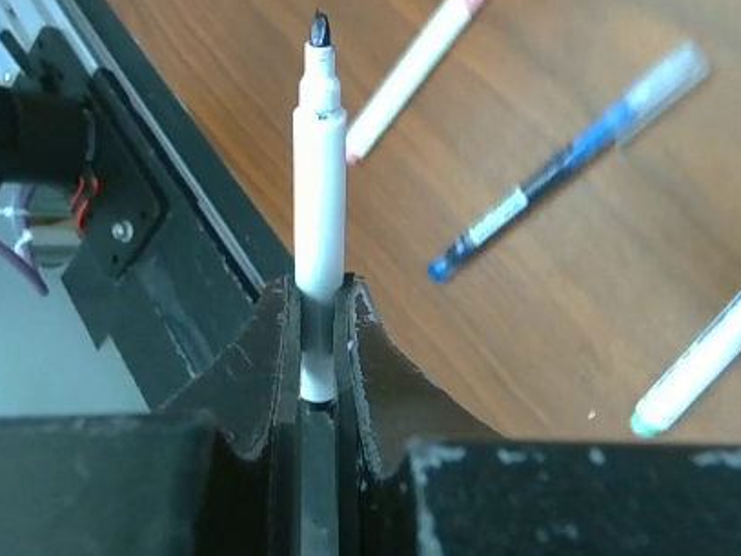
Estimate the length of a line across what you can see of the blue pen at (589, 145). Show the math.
True span ≈ 14.1 cm
Opposite edges: (431, 277), (700, 54)
Apparent span = sqrt((700 - 431)^2 + (277 - 54)^2) = 349 px
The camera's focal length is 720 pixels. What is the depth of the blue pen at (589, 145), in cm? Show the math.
Depth = focal length * true span / apparent span = 720 * 14.1 / 349 = 29.1 cm
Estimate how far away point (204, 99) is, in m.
0.435
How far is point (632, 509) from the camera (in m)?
0.032
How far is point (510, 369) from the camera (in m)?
0.308
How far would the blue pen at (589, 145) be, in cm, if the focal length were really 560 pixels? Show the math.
Depth = focal length * true span / apparent span = 560 * 14.1 / 349 = 22.6 cm
